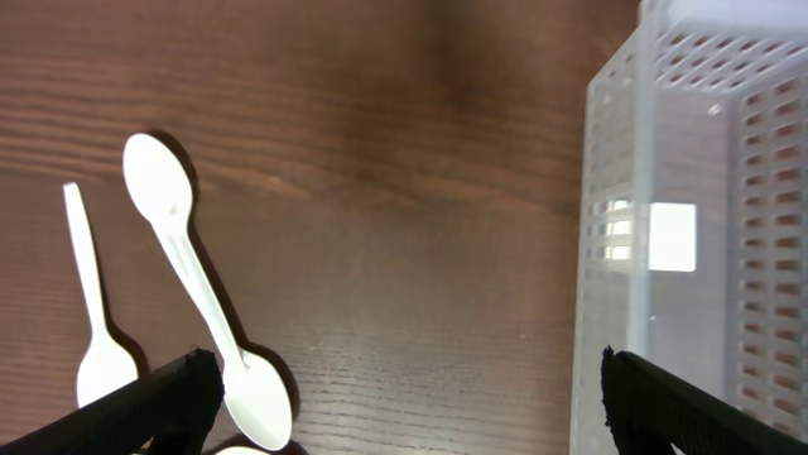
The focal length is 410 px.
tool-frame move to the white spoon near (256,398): Left 9.5cm; down 14.0cm; forward 11.5cm.
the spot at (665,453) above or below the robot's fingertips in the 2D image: Below.
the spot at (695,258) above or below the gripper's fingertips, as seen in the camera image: Above.
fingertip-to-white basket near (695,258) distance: 26.9cm.
